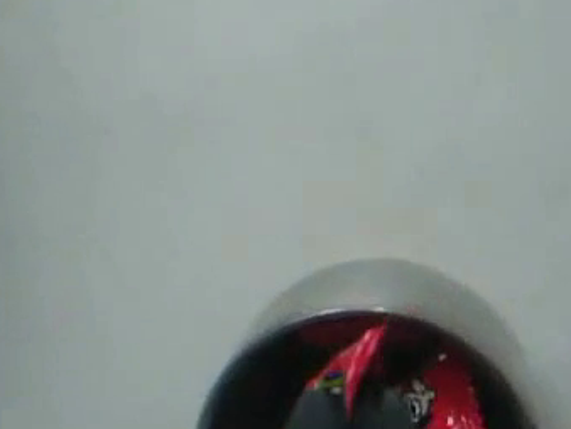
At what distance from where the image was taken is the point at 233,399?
0.167 metres

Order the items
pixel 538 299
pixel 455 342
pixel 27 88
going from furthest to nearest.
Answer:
pixel 27 88 → pixel 538 299 → pixel 455 342

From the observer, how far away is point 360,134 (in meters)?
0.234

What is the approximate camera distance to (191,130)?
243 mm

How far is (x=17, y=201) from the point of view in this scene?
252mm

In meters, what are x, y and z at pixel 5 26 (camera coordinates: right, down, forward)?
(-0.081, -0.055, 0.252)

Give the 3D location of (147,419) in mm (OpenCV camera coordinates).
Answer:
(-40, 60, 246)

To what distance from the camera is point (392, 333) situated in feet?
0.558

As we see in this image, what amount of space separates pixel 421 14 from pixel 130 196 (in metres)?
0.098

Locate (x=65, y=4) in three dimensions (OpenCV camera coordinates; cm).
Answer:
(-6.3, -6.1, 24.9)

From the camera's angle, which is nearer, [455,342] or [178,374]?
[455,342]

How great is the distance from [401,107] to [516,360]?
3.05 inches

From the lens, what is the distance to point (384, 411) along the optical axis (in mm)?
106

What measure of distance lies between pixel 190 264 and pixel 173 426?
4.7 centimetres

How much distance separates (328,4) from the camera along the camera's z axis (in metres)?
0.235

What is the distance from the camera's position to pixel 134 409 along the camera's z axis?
9.73 inches

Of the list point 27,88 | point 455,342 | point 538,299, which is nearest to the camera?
point 455,342

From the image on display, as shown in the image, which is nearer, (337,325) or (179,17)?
(337,325)

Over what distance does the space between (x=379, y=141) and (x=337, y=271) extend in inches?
1.52

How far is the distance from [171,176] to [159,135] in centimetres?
1.2

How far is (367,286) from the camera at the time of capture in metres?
0.225

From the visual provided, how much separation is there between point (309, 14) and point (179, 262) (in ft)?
0.263

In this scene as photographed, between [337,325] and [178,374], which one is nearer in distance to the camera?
[337,325]
